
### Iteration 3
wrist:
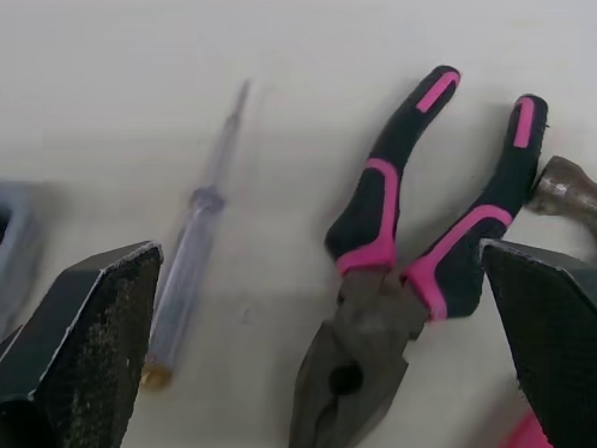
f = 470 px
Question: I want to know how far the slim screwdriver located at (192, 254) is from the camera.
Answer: 16.4 centimetres.

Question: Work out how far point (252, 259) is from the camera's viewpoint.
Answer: 16.4 centimetres.

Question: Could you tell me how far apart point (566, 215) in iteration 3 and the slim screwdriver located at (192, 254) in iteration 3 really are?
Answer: 13.1 centimetres.


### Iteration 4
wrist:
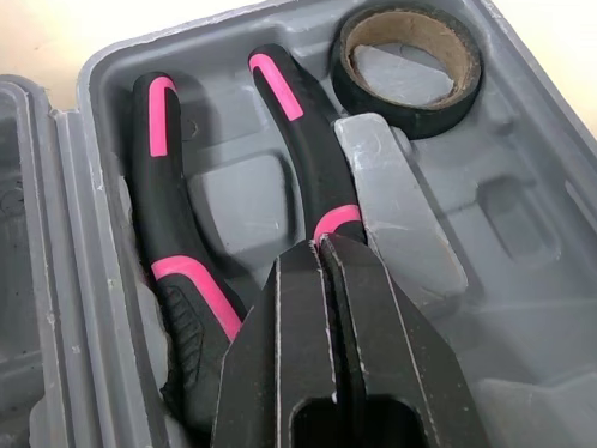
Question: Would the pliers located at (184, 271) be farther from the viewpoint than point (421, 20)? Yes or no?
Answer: No.

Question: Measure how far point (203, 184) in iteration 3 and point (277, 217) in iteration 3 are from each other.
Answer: 3.4 centimetres.

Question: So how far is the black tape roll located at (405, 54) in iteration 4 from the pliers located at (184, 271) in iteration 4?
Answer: 8.7 centimetres.

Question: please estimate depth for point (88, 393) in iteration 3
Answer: 6.3 centimetres.

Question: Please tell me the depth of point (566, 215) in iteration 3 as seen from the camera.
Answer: 16.5 centimetres.

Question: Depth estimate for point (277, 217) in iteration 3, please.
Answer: 17.4 centimetres.

